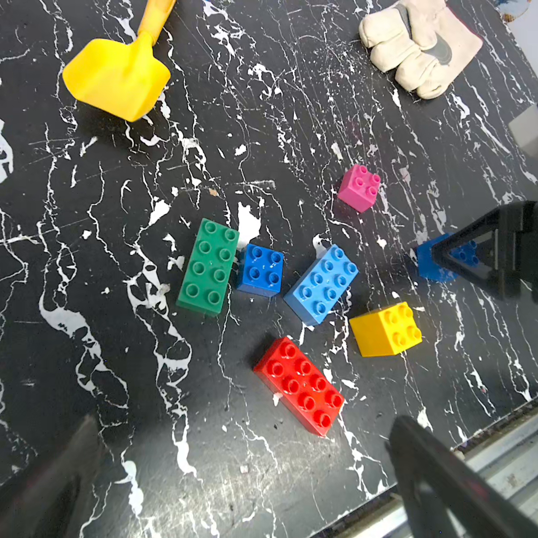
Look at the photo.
### Which of the pink brick @ 359,187 and the yellow brick @ 386,331 is the more distant one from the gripper's fingertips?
the pink brick

### If the robot's other arm moved the green brick @ 200,296 into line with this gripper, toward which side of the image would it move it?
right

### Moving the gripper 170 millimetres ahead, are its fingertips left short of the green brick @ 200,296?
no

### Please state whether the pink brick @ 359,187 is down or up from the green brick @ 200,296 in the image frame.
up

